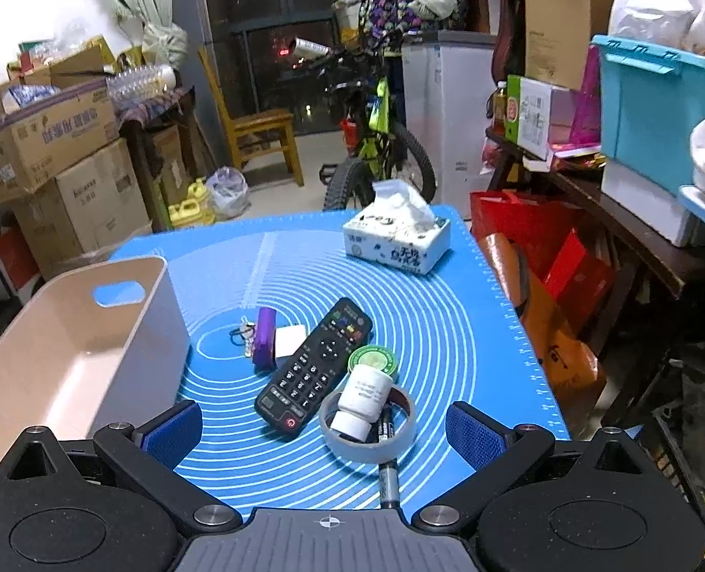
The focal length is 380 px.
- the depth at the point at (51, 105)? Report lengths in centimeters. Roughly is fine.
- 72cm
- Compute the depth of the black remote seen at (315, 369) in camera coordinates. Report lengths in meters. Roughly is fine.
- 0.36m
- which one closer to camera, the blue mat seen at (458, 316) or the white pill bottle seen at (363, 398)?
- The white pill bottle
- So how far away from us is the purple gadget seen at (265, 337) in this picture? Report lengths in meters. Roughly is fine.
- 0.39m
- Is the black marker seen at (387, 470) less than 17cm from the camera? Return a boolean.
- False
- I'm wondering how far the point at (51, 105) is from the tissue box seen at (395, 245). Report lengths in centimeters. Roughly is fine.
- 100cm
